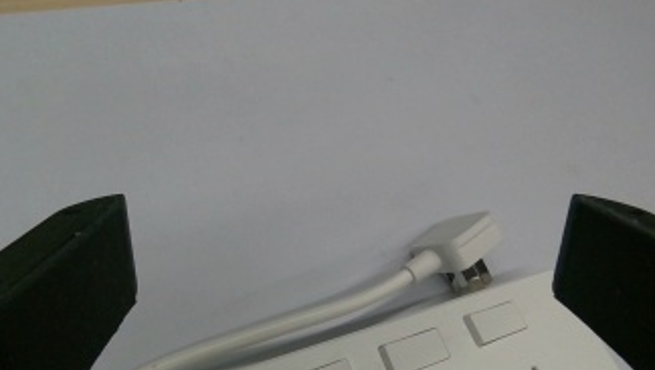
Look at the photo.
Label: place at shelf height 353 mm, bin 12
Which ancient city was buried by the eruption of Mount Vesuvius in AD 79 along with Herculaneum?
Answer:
Pompeii was buried in that eruption.
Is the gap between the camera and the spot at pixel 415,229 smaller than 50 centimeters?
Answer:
Yes.
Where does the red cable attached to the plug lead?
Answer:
The cable is white; it runs to the lower left.
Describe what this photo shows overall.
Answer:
A white plug with a thick white cable is next to a white object that looks like a power strip, partly cut off at the bottom. They rest on a plain pale grey surface. Two dark gripper fingers come in from the left and right edges.
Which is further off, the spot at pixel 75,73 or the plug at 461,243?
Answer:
The spot at pixel 75,73.
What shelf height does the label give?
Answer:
353 mm
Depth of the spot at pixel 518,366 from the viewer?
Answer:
18.9 centimeters.
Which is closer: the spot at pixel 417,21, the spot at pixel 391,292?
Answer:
The spot at pixel 391,292.
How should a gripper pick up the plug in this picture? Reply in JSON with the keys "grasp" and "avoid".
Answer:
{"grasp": "hold the plastic body of the plug firmly", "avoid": "touching the metal prongs or pulling on the cable"}
